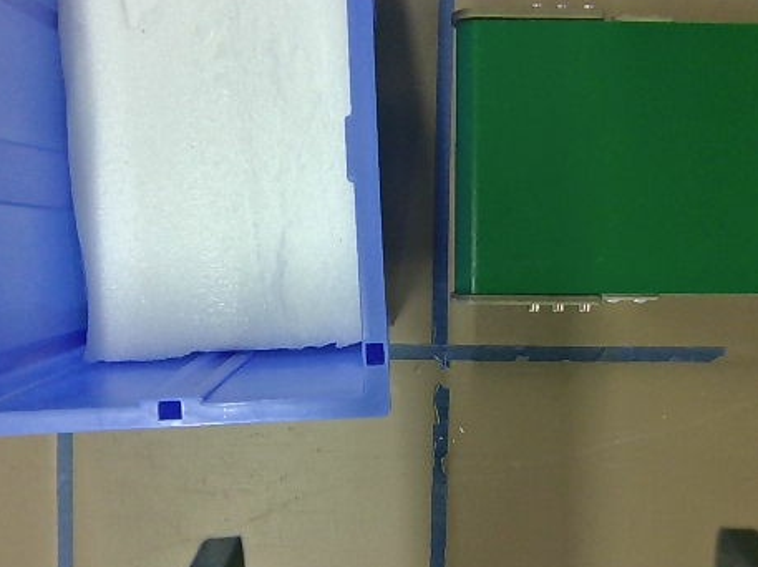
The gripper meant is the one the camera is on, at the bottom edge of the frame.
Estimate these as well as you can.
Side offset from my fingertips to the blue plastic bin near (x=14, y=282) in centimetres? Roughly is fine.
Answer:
Best guess: 22 cm left.
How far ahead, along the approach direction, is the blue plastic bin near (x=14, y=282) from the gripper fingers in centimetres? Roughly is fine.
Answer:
The blue plastic bin near (x=14, y=282) is 23 cm ahead.
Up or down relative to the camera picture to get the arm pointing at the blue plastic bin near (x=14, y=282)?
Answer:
Shift up.
